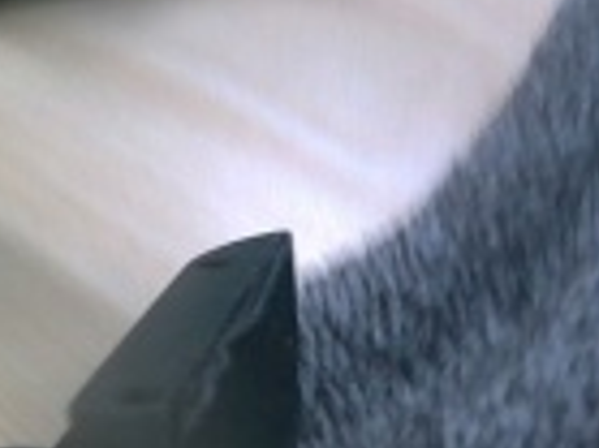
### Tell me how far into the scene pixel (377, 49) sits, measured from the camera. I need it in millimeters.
173 millimeters

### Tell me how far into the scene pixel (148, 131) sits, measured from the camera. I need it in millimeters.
179 millimeters

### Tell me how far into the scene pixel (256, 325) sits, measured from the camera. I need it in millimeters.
83 millimeters

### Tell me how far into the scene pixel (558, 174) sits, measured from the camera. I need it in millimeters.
95 millimeters

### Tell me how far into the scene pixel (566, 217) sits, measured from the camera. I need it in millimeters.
93 millimeters

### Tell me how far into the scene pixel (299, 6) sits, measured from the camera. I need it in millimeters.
184 millimeters

